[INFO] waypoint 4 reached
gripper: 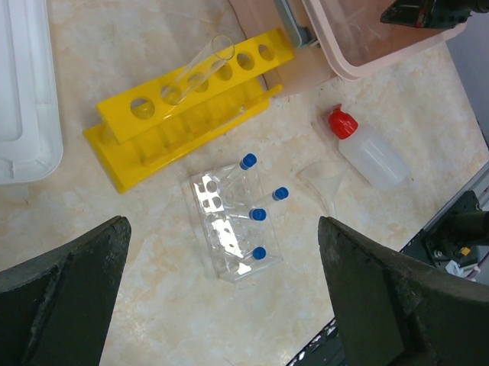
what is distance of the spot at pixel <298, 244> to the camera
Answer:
approximately 473 millimeters
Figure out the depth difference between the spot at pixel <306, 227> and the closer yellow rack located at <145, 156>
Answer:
approximately 122 millimeters
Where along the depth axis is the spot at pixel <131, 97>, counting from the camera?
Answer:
approximately 283 millimeters
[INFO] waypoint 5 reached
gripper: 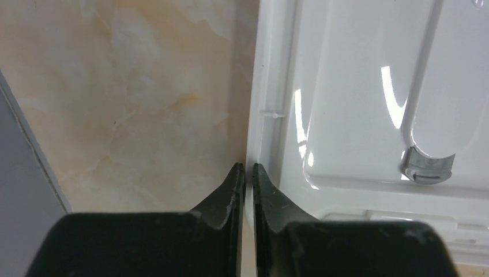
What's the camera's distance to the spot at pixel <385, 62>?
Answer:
approximately 129 millimeters
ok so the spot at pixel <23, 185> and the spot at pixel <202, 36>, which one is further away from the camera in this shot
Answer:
the spot at pixel <23, 185>
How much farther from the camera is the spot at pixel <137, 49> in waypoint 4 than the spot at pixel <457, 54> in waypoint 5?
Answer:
258 millimeters
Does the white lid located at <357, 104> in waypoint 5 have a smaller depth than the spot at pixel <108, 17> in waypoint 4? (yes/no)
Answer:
yes
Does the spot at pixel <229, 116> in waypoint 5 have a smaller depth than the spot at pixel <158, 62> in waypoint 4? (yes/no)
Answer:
yes
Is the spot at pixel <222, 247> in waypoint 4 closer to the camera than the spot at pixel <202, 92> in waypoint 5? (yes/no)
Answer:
no
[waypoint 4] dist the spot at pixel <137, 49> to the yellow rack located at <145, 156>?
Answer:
approximately 133 millimeters
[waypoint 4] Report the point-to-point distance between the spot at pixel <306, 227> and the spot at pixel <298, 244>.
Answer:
approximately 27 millimeters
